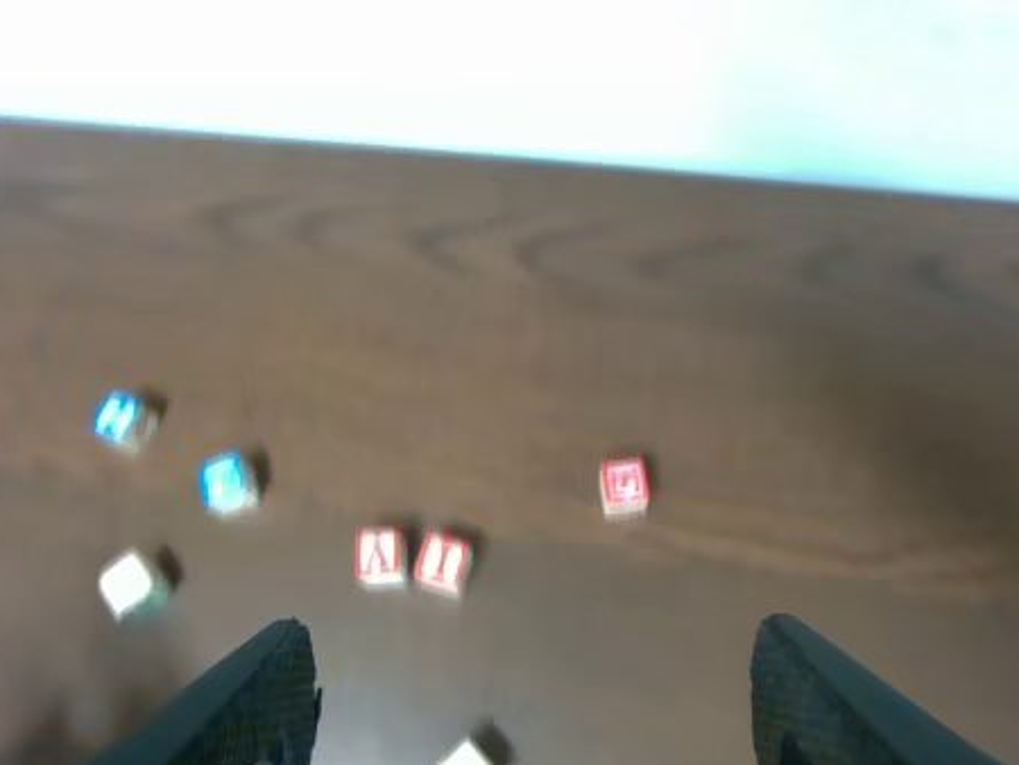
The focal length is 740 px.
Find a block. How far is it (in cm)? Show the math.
Pixel: (381, 553)
Opposite edges: (381, 528), (381, 587)
Span in the image = 587 − 528 = 59 px
Actual span ≈ 4.1 cm
Depth = focal length × actual span / span in the image = 740 × 4.1 / 59 = 51.4 cm
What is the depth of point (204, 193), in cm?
69.2
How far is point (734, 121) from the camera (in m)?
0.625
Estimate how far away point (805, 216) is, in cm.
63.6
